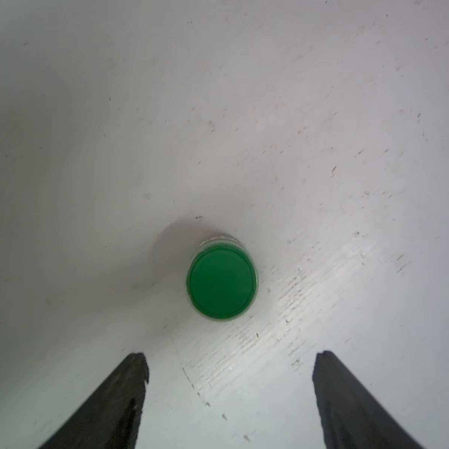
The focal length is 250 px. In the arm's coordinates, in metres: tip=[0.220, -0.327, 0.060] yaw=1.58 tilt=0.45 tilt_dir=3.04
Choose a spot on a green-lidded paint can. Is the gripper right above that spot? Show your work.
Green-lidded paint can: pixel (223, 273)
Spot straight below the gripper: (227, 311)
Error right in the image ≈ -0.003 m
Error up in the image ≈ 0.028 m
Image right, in the arm's axes = (cos(yaw), sin(yaw)) = (cos(1.58), sin(1.58)) = (-0.009, 1.000)
Image up, in the arm's axes = (-sin(yaw), cos(yaw)) = (-1.000, -0.009)
Move = error right * image right + error up * image up = -0.003 * (-0.009, 1.000) + 0.028 * (-1.000, -0.009) = (-0.028, -0.003) m
New position = tip + move = (0.220, -0.327) + (-0.028, -0.003) = (0.192, -0.330) m
Distance to move = sqrt((-0.028)^2 + (-0.003)^2) = 0.028 m
Lined up (within 0.02 m)? 0.028 >= 0.02, so no
